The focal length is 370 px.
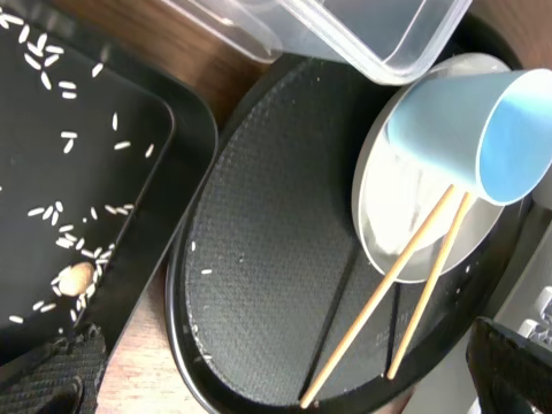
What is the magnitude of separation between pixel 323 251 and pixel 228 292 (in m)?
0.079

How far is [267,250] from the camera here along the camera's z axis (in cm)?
25.8

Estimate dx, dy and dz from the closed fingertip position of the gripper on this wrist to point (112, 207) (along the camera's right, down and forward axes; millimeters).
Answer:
(-89, -34, 105)

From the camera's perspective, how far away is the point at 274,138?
23.1 centimetres

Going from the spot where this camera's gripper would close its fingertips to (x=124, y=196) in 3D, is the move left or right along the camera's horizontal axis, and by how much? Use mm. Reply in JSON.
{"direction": "left", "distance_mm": 83}

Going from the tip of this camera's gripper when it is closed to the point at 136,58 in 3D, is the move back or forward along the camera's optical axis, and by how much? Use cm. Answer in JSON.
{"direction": "forward", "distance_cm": 6.9}

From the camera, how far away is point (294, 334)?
300mm

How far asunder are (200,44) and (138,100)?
0.142 feet

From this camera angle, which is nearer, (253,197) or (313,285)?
(253,197)

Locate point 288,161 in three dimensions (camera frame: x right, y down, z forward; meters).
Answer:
(0.008, -0.029, 0.241)

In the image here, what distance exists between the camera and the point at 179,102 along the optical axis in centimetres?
18.4

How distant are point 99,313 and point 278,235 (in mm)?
118

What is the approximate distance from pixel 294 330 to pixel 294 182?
12.6cm

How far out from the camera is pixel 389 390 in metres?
0.380

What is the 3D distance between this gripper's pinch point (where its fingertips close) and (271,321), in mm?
195

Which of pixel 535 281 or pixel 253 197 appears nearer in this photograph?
pixel 253 197

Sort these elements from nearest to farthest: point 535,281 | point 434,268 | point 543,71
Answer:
point 543,71 < point 434,268 < point 535,281

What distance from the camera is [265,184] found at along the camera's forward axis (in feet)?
0.785

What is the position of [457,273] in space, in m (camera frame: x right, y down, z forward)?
(0.190, 0.069, 0.383)

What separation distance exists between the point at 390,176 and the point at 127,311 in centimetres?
20.4

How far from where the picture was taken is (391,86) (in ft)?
0.847

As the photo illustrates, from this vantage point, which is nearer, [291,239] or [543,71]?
[543,71]

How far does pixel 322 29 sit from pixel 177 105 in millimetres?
100

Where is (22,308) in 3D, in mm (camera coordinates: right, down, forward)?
(-131, 53, 196)

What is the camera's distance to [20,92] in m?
0.165

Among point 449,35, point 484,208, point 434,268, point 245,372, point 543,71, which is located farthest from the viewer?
point 484,208

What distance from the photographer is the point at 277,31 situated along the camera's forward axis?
182 mm
